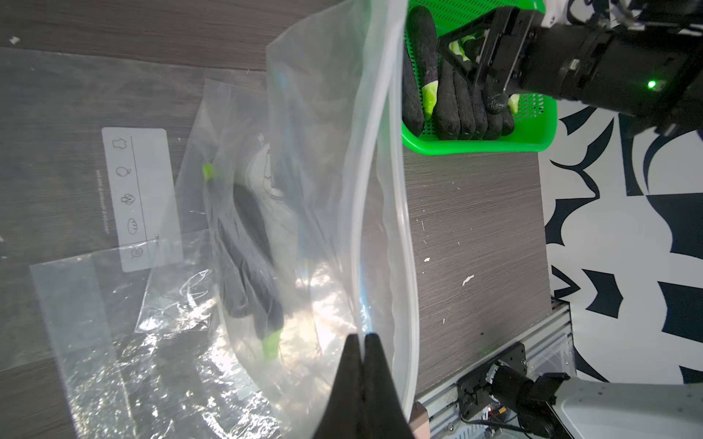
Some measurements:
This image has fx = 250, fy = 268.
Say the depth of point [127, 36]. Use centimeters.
25.7 cm

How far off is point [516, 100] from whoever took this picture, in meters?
0.457 m

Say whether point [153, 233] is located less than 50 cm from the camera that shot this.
Yes

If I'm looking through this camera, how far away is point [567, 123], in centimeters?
58.1 cm

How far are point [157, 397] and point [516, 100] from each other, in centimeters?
66.4 cm

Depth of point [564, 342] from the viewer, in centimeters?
62.2 cm

